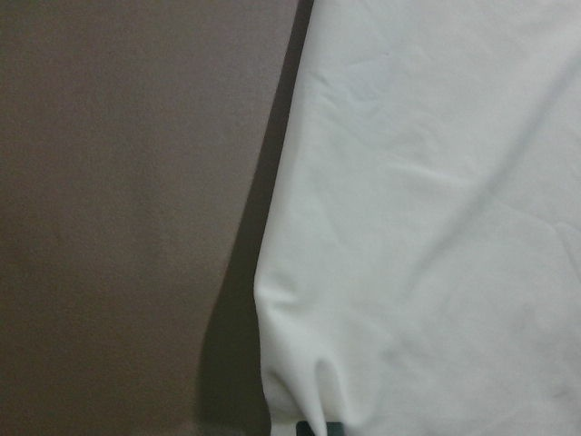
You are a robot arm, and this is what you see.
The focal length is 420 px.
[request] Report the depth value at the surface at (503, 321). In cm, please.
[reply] Maybe 22.8 cm.
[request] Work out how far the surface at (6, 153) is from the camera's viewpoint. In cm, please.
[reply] About 14.1 cm from the camera.
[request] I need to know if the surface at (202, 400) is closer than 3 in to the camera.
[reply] no
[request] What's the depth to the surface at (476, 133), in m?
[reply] About 0.235 m from the camera.
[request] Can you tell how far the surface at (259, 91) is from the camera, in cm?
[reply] 18.4 cm from the camera.
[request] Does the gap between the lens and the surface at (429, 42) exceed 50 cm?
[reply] no
